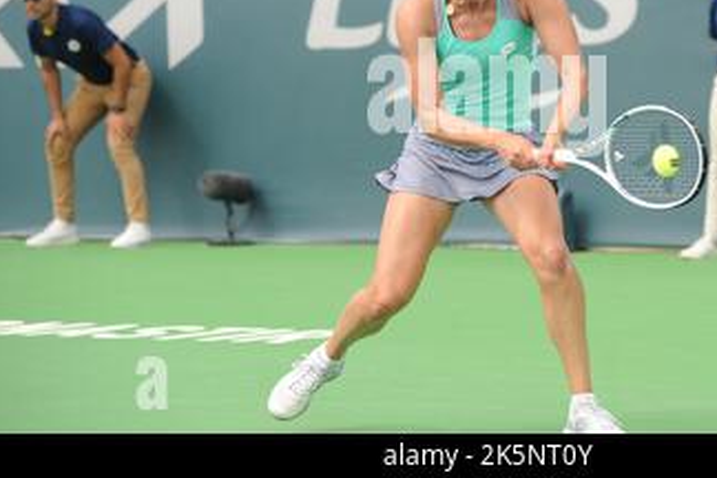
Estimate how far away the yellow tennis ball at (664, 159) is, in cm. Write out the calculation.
Opposite edges: (665, 143), (665, 178)
Physical size ≈ 11.2 cm
Size in pixels = 178 - 143 = 35 px
Focal length ≈ 2040 px
Depth = focal length × physical size / size in pixels = 2040 × 11.2 / 35 = 652.8 cm
